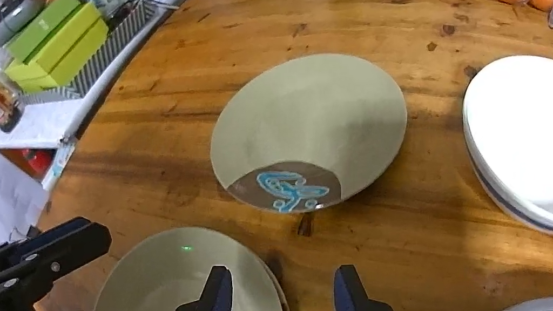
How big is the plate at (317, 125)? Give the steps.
Actual span: about 14.8 cm
Edges: (217, 179), (399, 88)
Span in the image = sqrt((399 - 217)^2 + (179 - 88)^2) = 203 px
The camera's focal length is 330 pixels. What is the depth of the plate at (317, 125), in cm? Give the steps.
Depth = focal length * actual span / span in the image = 330 * 14.8 / 203 = 24.1 cm
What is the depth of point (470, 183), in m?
0.190
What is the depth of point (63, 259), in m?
0.141
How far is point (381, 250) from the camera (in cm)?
19.1
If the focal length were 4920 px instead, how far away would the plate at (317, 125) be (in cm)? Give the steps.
Depth = focal length * actual span / span in the image = 4920 * 14.8 / 203 = 358.7 cm
